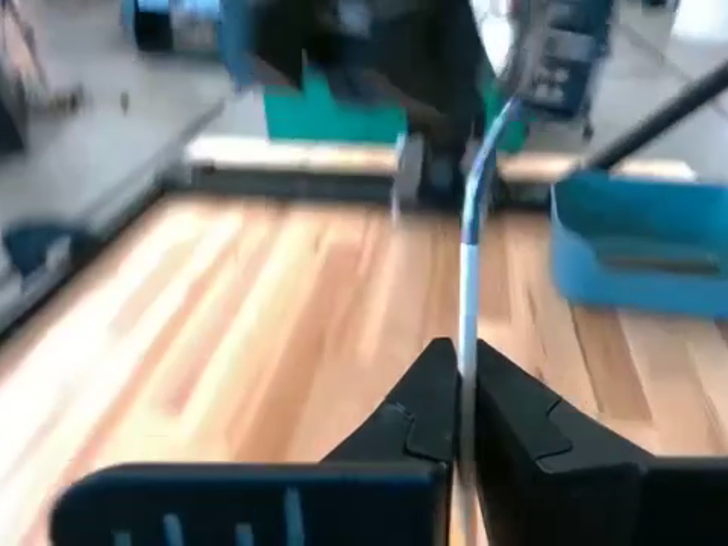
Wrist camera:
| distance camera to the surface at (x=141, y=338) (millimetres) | 458 |
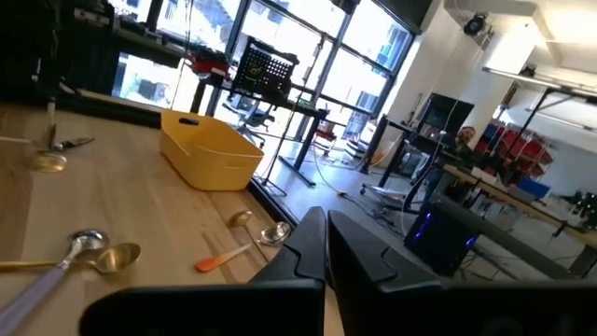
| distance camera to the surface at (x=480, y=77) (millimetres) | 5542 |
